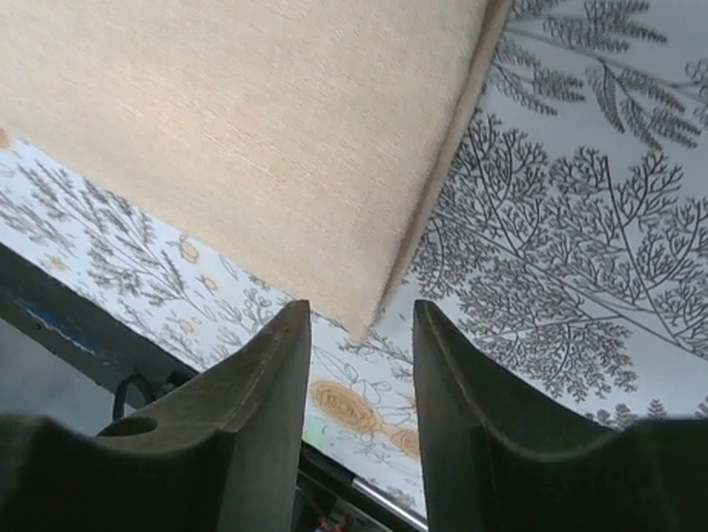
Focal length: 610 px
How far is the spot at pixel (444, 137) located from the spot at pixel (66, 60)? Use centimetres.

My estimate is 15.1 centimetres.

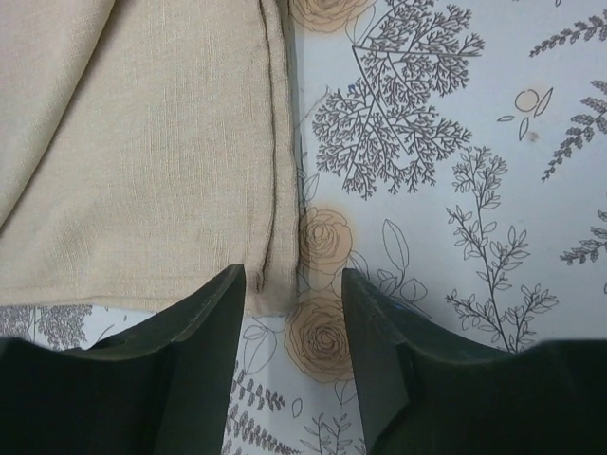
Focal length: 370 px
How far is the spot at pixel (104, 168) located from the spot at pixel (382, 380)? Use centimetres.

My estimate is 18.0 centimetres.

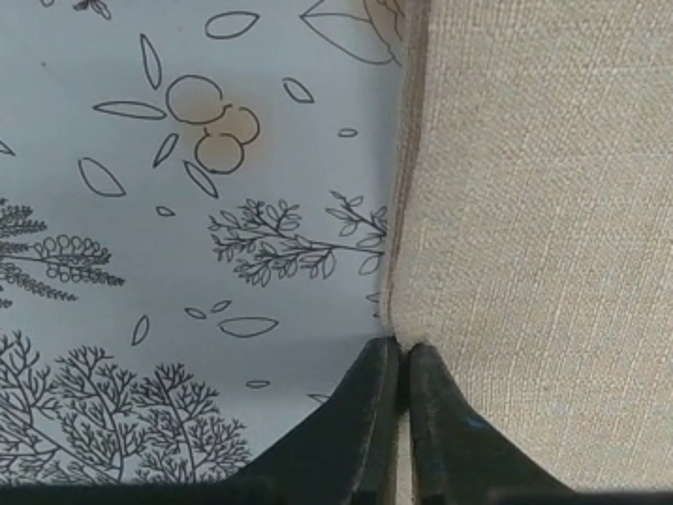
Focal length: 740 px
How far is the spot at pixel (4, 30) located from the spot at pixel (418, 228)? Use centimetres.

My estimate is 7.6 centimetres.

